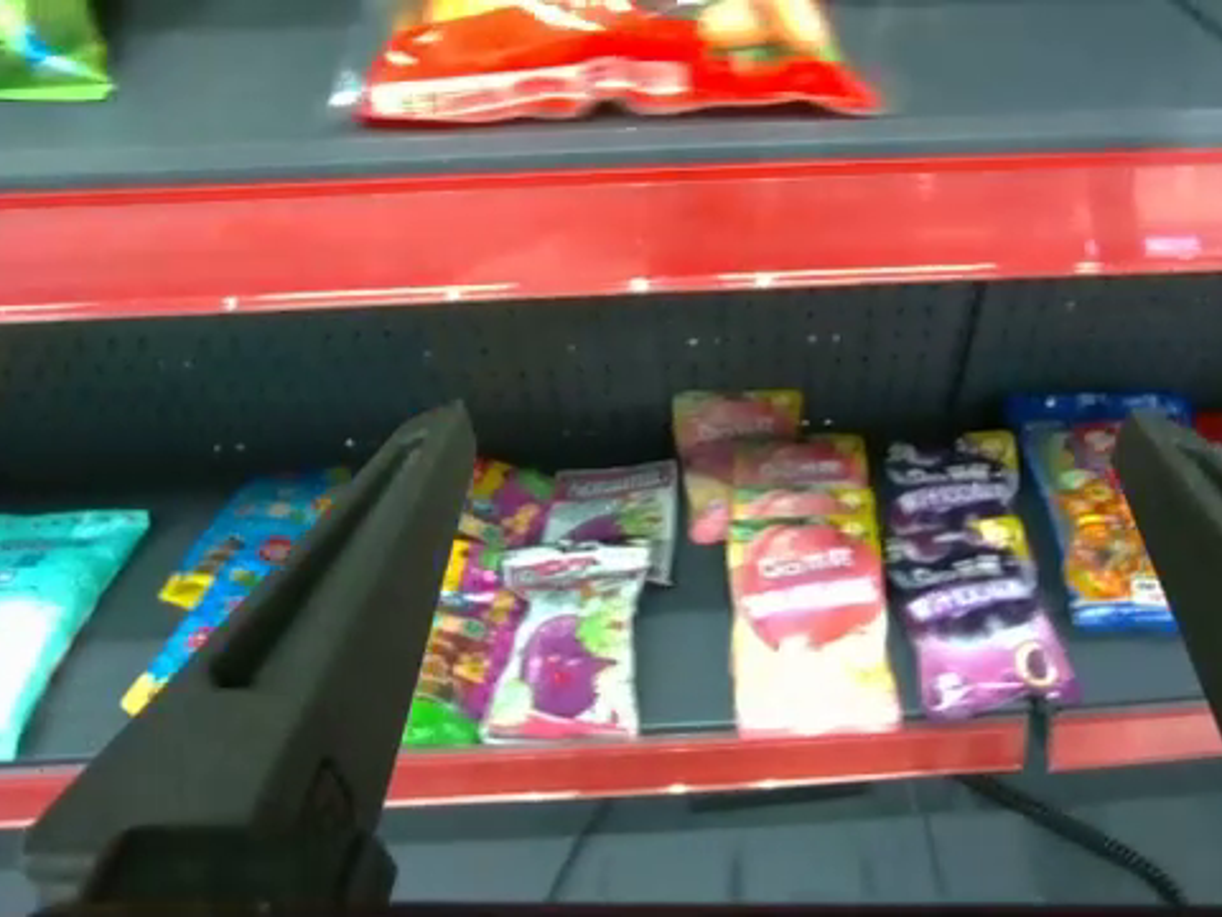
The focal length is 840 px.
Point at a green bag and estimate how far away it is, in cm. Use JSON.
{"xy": [11, 49], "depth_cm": 30.6}
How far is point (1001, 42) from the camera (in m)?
0.344
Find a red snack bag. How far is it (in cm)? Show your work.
Pixel: (487, 59)
Opposite edges: (378, 61), (838, 61)
Size in the image = 838 - 378 = 460 px
True size ≈ 15.8 cm
Depth = focal length × true size / size in the image = 840 × 15.8 / 460 = 28.9 cm
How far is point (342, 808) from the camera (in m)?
0.081
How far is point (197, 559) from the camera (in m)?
0.644
